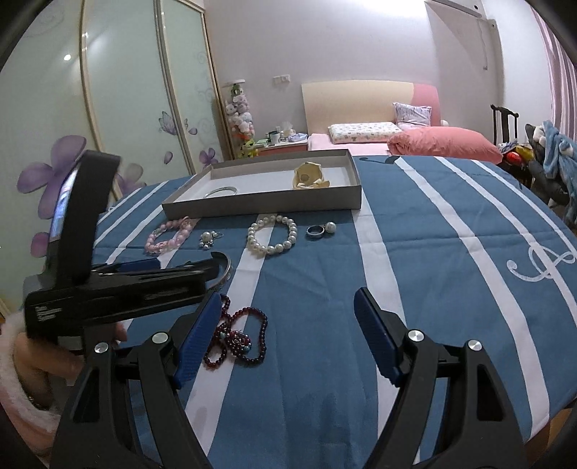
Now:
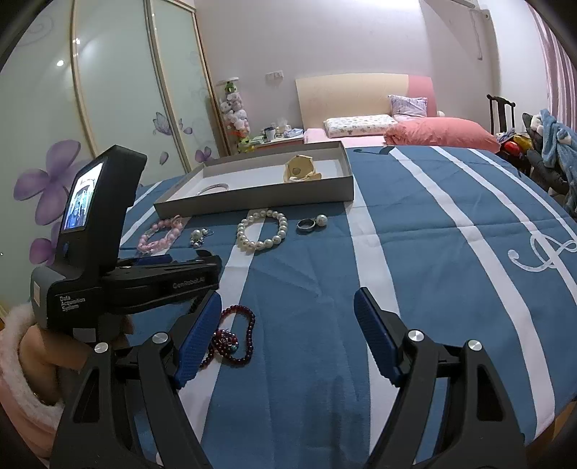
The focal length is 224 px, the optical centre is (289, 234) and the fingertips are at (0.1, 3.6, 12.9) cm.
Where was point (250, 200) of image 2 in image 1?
[259, 204]
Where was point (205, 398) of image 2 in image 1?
[218, 397]
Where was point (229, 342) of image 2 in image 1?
[242, 343]
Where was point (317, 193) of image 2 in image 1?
[326, 201]
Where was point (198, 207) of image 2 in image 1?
[207, 210]
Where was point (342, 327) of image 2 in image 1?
[352, 330]
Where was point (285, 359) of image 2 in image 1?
[297, 359]
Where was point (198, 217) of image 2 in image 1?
[207, 219]
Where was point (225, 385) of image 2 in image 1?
[239, 385]
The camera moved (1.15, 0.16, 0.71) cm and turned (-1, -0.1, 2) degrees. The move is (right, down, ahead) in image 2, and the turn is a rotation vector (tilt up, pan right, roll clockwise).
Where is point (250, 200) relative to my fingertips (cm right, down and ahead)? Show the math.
In image 1: (259, 204)
Lens distortion: small
With the camera's turn undone = (259, 204) rotated by (1, 0.1, -2) degrees = (258, 201)
Shift in x = 258 - 250 = 8 px, too small to triangulate
Estimated depth: about 30.0 cm
Right of the camera: about -5.3 cm
Down from the camera: about -4.7 cm
From the fingertips = (right, down, depth) - fingertips = (-5.3, -4.7, 30.0) - (0.1, 3.6, 12.9) = (-5.4, -8.3, 17.1) cm
Would closing now pinch that exact spot? no
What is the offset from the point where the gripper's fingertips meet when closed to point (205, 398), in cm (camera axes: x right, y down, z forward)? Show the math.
In image 1: (218, 397)
Lens distortion: too large to triangulate
Estimated depth: about 11.1 cm
Right of the camera: about -5.6 cm
Down from the camera: about 11.0 cm
From the fingertips = (right, down, depth) - fingertips = (-5.6, 11.0, 11.1) - (0.1, 3.6, 12.9) = (-5.7, 7.4, -1.8) cm
Would closing now pinch that exact spot? no
